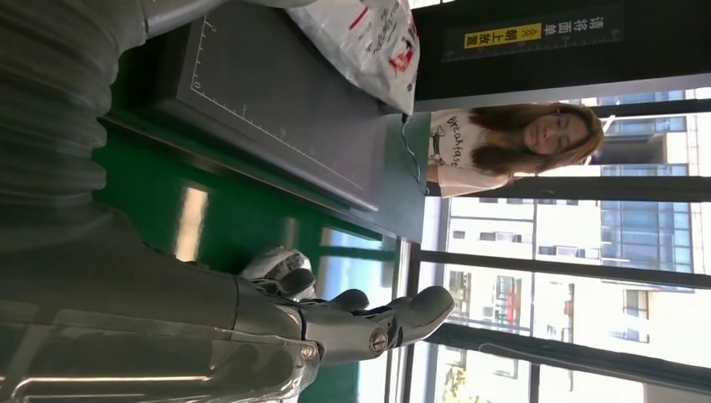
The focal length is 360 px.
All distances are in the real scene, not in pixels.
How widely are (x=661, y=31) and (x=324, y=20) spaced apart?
37.7 cm

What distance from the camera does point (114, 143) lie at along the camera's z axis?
0.29 meters

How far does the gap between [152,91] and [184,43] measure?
4.0 cm

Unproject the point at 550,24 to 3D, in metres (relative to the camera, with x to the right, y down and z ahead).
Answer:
(0.248, -0.229, 0.452)

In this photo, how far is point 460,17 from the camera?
506 mm

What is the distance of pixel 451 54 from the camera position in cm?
49.8

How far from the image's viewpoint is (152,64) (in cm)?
23.9

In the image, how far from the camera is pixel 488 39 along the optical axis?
48.1cm

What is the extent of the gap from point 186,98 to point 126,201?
12.3cm

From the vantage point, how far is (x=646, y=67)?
39.7cm

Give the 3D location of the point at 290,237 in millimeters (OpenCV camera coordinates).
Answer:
(-90, 44, 514)

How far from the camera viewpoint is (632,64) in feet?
1.32

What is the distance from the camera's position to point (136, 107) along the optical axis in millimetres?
237

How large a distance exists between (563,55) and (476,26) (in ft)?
0.40
